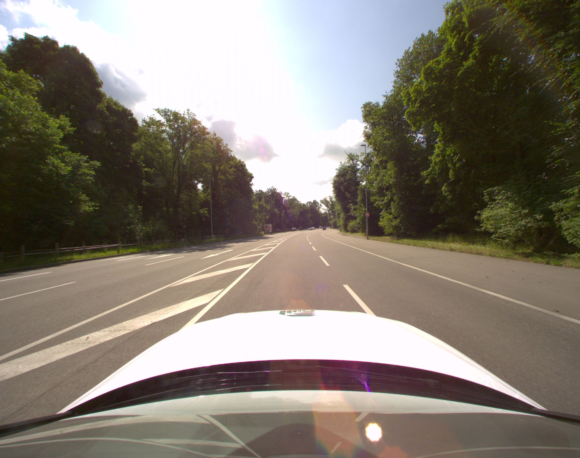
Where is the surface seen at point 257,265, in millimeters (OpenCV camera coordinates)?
(-1521, 1550, 8945)

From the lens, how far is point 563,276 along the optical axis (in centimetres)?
621

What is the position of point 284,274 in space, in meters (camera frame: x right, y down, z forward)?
(-0.30, 1.52, 7.08)

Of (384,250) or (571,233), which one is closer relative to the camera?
(571,233)

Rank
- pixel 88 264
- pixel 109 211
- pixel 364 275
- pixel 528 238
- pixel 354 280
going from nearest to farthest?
pixel 354 280
pixel 364 275
pixel 528 238
pixel 88 264
pixel 109 211

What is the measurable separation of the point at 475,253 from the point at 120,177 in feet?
119

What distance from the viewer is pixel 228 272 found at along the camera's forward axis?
7.65 m

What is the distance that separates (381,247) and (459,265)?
7.67 meters

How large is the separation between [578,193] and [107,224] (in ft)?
99.2

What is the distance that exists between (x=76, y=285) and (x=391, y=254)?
12837mm

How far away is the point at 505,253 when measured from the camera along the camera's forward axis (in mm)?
10148

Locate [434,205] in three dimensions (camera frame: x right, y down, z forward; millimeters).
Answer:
(12768, -2028, 19772)

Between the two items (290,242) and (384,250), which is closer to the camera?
(384,250)

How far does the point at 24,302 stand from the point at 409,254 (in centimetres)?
1415

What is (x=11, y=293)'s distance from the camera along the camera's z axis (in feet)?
17.9

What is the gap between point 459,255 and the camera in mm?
10796

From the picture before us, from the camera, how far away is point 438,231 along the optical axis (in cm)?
2372

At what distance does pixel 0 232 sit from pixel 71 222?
1011 cm

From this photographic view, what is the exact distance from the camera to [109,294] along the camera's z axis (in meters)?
5.30

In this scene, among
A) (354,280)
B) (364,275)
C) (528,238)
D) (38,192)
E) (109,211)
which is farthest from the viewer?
(109,211)

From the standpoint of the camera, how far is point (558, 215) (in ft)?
25.1

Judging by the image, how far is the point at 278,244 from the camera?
20.3m
